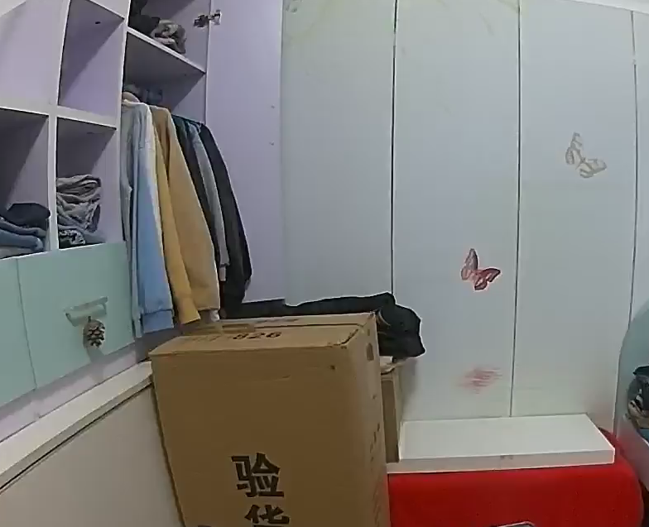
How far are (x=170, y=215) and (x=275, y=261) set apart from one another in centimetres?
51.3

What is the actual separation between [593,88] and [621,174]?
31.2 centimetres

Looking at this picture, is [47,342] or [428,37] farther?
[428,37]

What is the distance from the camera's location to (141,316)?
3.845 ft

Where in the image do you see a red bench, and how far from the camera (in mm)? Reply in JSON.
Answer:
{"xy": [511, 495], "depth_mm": 1256}

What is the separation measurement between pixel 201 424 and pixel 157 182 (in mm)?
586

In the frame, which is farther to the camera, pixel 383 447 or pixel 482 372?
pixel 482 372

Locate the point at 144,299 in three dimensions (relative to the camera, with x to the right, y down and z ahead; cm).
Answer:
(-42.6, 6.6, 115.8)

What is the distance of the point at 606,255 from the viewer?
151.0 centimetres

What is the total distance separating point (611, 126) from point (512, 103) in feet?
1.116

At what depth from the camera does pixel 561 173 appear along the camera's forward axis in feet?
5.010

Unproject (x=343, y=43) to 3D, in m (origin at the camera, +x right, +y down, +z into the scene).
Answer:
(0.030, -0.759, 1.646)

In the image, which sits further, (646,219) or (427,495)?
(646,219)

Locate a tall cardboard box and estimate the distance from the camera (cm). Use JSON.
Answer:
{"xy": [280, 446], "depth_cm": 98.2}

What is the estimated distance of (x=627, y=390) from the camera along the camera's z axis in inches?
57.66

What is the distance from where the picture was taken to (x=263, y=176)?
165.2 centimetres

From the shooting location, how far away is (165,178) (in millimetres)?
1236

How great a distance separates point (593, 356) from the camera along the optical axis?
1539mm

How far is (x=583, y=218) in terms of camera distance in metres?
1.522
